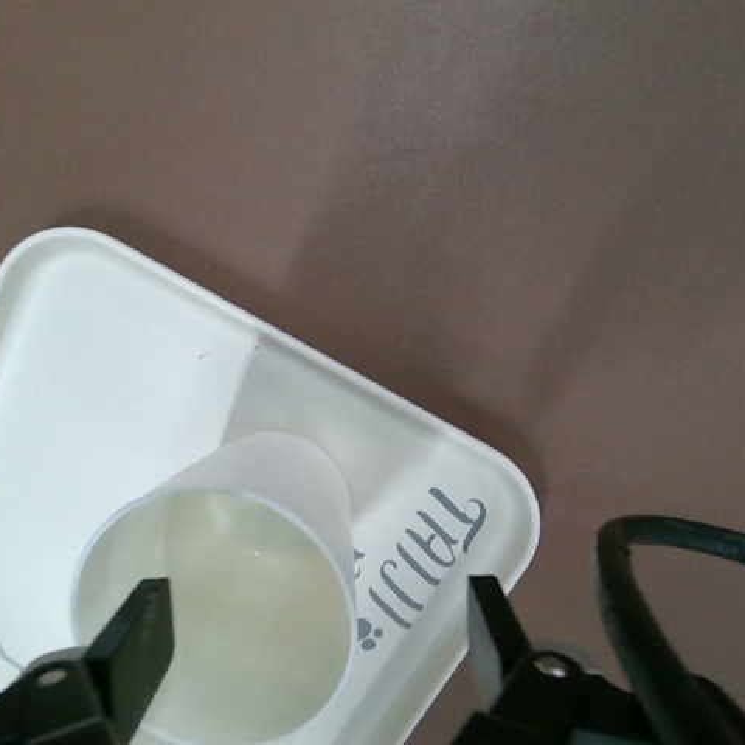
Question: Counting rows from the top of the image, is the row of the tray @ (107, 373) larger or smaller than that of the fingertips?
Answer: smaller

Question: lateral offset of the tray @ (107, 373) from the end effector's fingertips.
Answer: left by 0.084 m

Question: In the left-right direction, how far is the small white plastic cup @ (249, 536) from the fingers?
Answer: left by 0.031 m

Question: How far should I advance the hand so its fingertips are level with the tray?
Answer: around 0.073 m

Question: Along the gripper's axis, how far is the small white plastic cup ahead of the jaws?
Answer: around 0.069 m

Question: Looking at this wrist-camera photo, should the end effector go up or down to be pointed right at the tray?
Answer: up

